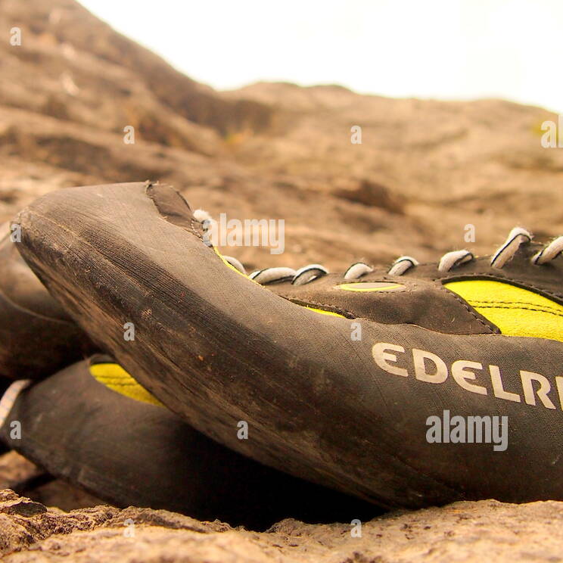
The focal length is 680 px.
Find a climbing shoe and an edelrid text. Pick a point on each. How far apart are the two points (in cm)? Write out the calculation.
Climbing shoe: pixel (155, 455), depth ≈ 23.7 cm
Edelrid text: pixel (493, 380), depth ≈ 20.0 cm
Gap in the image plane ≈ 10.9 cm
Depth gap = 23.7 - 20.0 = 3.7 cm
Distance = sqrt(gap in the image plane^2 + depth gap^2) = sqrt(10.9^2 + 3.7^2) = 11.5 cm
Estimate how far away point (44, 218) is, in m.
0.220
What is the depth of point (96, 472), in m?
0.236
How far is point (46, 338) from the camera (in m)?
0.270
